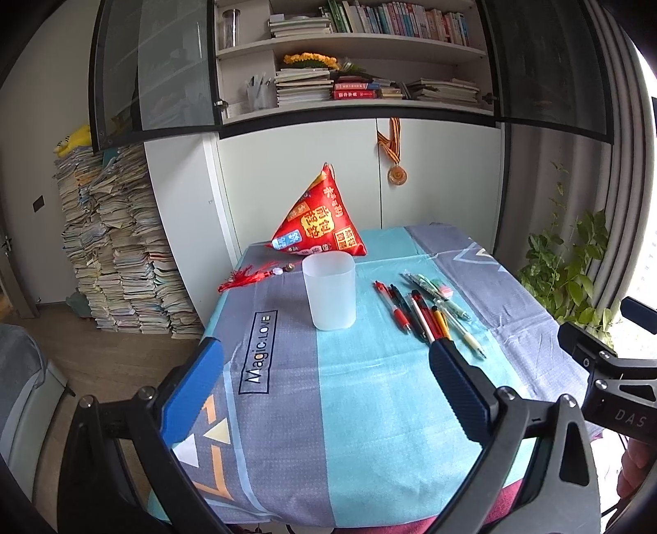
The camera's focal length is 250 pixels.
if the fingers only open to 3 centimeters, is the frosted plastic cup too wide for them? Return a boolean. True
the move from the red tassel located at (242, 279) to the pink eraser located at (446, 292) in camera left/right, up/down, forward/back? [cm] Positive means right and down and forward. (37.4, 1.7, -9.7)
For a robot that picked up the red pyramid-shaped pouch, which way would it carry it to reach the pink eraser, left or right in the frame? right
